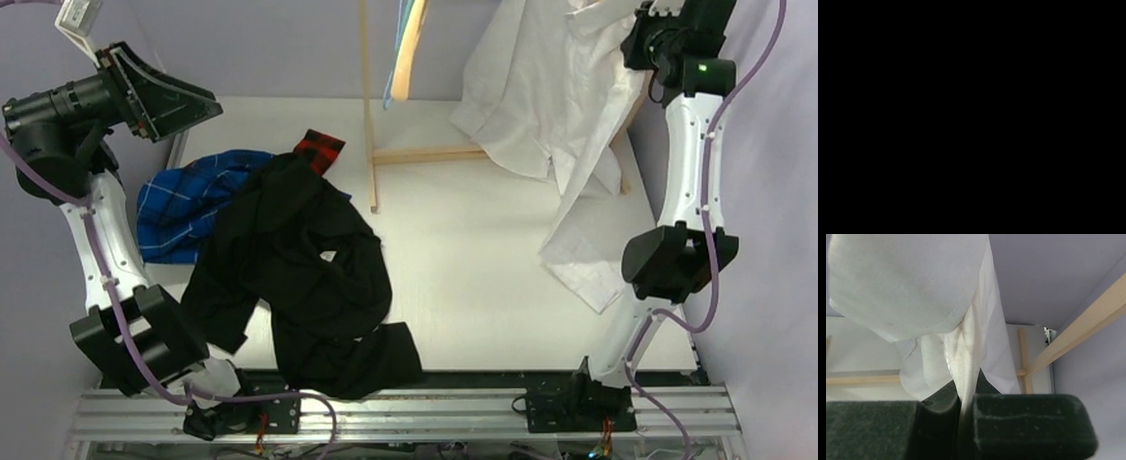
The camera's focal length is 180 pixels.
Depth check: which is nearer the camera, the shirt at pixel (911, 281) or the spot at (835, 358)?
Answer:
The shirt at pixel (911, 281).
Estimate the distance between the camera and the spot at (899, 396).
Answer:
50.1 cm.
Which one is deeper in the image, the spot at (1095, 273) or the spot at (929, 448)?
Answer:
The spot at (1095, 273).
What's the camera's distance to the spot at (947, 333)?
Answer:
9.5 cm.
